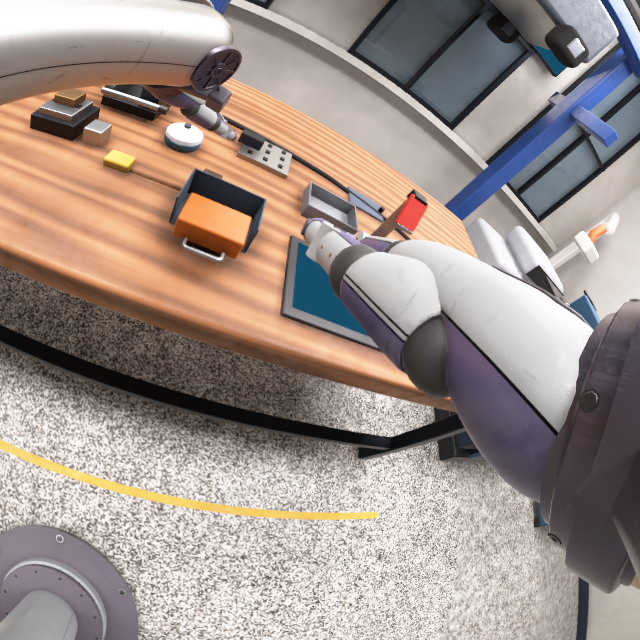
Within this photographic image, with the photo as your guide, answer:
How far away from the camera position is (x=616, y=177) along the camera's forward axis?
2657 mm

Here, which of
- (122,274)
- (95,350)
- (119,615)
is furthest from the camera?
(95,350)

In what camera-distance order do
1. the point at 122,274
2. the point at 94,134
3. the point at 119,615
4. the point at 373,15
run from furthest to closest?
the point at 373,15
the point at 119,615
the point at 94,134
the point at 122,274

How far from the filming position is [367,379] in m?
0.546

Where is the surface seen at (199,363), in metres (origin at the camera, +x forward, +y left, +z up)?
(1.177, 0.471, -0.170)

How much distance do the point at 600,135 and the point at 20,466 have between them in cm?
372.4

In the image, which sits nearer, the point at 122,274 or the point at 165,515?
the point at 122,274

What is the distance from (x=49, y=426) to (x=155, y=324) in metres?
0.799

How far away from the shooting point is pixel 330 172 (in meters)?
0.852

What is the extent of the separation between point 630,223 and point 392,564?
4.924 metres

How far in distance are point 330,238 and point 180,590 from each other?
1.171 m

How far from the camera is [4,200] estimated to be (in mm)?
290

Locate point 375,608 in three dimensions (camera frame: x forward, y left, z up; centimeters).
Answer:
(97.6, -24.4, -126.6)

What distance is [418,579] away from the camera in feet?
3.781

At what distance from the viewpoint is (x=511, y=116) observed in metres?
2.433

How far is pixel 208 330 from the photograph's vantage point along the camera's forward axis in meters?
0.427

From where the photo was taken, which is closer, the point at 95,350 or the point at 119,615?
the point at 119,615

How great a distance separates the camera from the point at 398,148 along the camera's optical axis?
9.655 ft

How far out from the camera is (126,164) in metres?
0.437

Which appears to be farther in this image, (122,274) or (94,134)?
(94,134)

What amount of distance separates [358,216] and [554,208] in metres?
4.000

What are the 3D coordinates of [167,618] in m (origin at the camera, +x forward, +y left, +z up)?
(0.617, 0.492, -0.964)

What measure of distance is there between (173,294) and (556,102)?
3.405 meters
